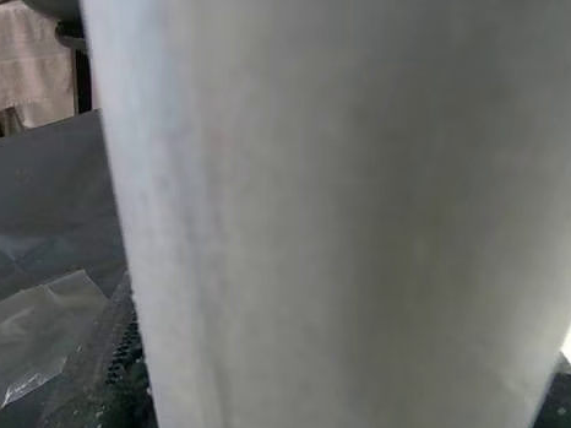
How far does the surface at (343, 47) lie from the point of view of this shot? The camera sees the surface at (343, 47) at a depth of 1.6 inches.
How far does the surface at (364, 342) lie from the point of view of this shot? The camera sees the surface at (364, 342) at a depth of 2.2 inches.
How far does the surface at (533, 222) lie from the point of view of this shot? The camera sees the surface at (533, 222) at a depth of 2.1 inches.
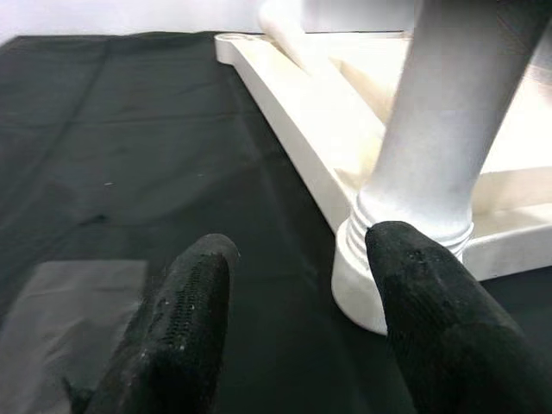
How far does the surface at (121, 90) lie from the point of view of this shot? The camera sees the surface at (121, 90) at a depth of 16.6 inches.
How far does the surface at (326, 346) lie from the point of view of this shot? The camera sees the surface at (326, 346) at a depth of 6.9 inches.
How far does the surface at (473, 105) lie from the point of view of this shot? The camera sees the surface at (473, 105) at a depth of 4.6 inches.
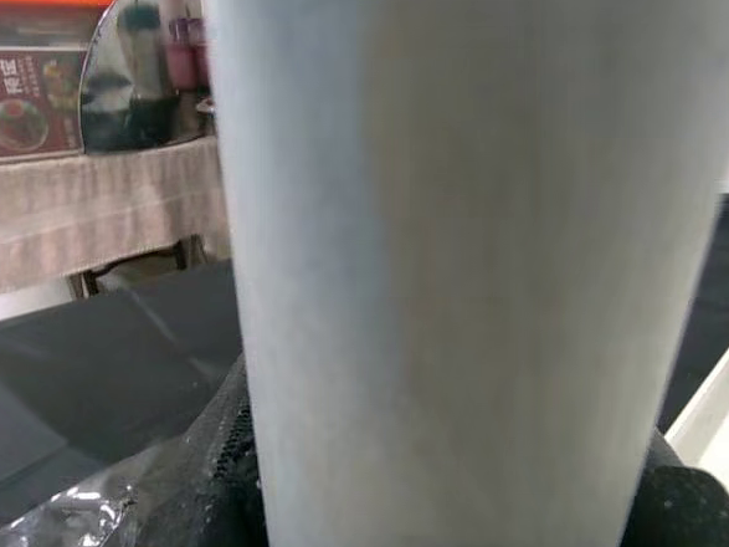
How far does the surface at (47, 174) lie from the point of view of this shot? The camera sees the surface at (47, 174) at a depth of 27.1 inches.
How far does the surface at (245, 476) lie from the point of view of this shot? The camera sees the surface at (245, 476) at a depth of 2.5 inches.
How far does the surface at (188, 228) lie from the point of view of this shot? The camera sees the surface at (188, 228) at a depth of 34.0 inches.
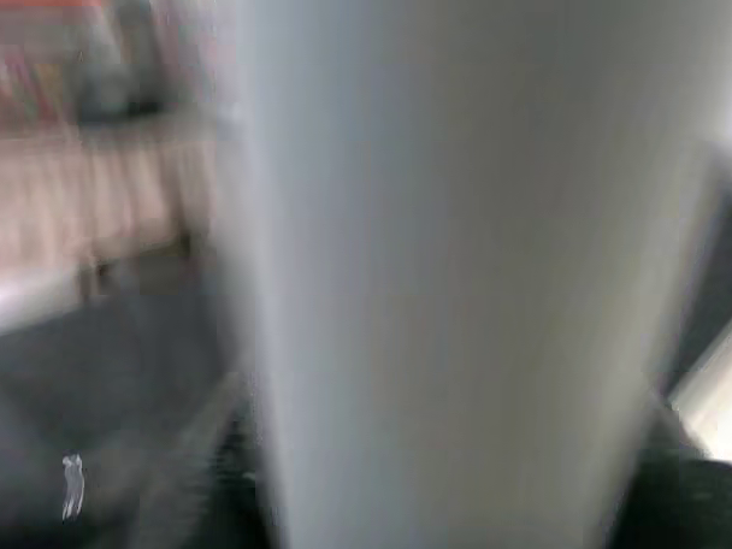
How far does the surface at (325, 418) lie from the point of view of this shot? The camera sees the surface at (325, 418) at a depth of 2.4 inches.
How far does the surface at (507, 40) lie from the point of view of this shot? The camera sees the surface at (507, 40) at a depth of 1.6 inches.
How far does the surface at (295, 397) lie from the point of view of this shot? The camera sees the surface at (295, 397) at a depth of 2.4 inches.
